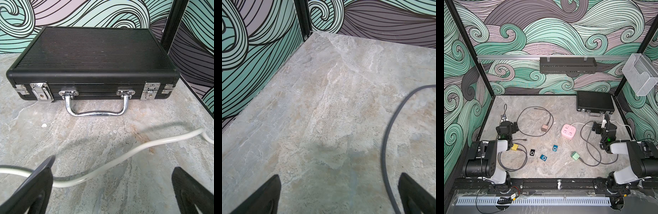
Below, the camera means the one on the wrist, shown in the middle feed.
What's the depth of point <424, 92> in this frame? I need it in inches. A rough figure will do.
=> about 9 in
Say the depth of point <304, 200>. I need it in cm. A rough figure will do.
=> about 15 cm
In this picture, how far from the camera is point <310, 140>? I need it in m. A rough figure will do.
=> about 0.19 m
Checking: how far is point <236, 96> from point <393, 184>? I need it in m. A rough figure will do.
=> about 0.31 m
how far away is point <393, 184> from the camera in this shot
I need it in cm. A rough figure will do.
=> about 15 cm
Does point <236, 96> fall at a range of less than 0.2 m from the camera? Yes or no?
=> no
